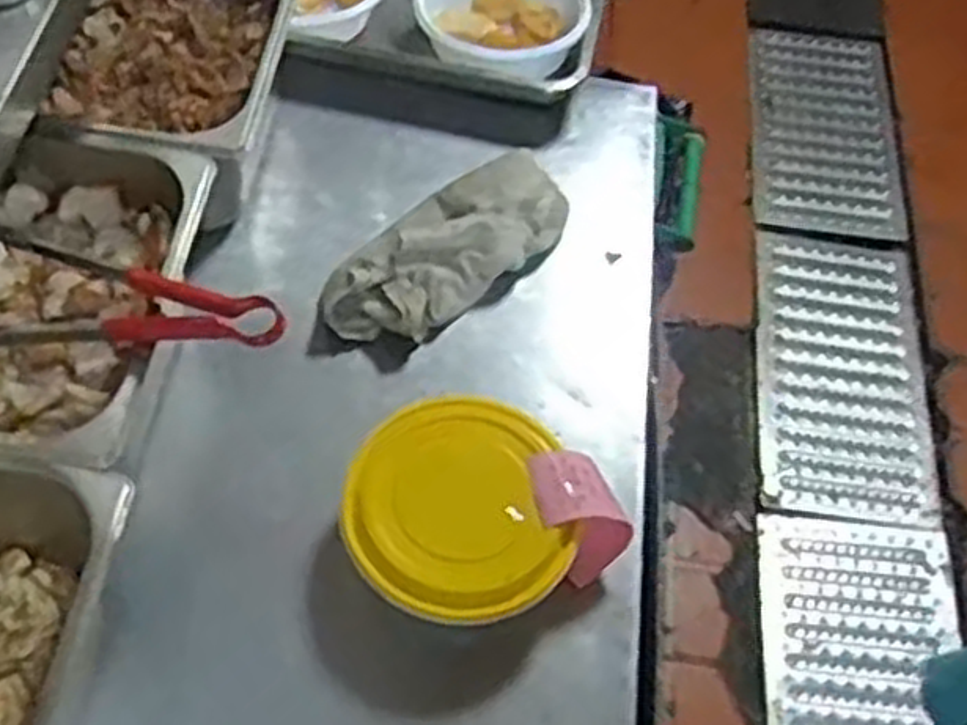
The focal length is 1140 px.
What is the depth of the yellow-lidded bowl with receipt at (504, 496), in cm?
82.6
